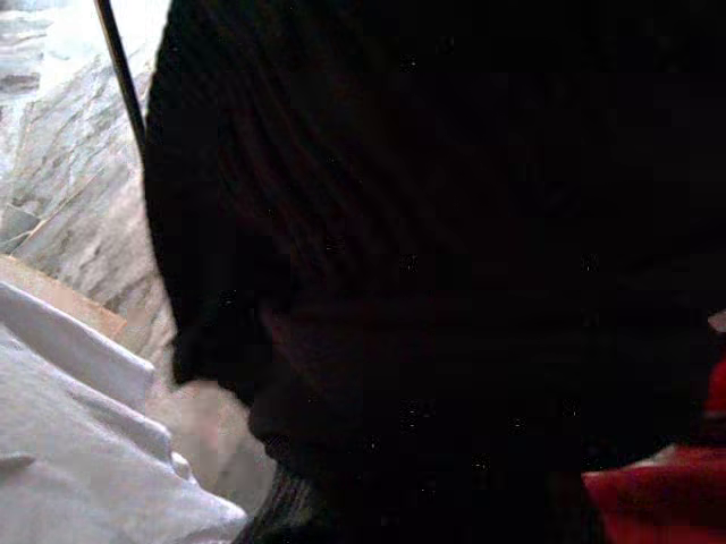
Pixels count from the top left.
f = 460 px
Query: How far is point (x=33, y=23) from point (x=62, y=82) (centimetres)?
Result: 26.6 centimeters.
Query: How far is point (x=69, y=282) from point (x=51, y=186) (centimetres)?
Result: 24.4 centimeters.
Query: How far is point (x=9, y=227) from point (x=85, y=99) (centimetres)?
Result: 35.5 centimeters.
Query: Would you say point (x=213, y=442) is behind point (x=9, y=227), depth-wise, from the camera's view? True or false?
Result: False.
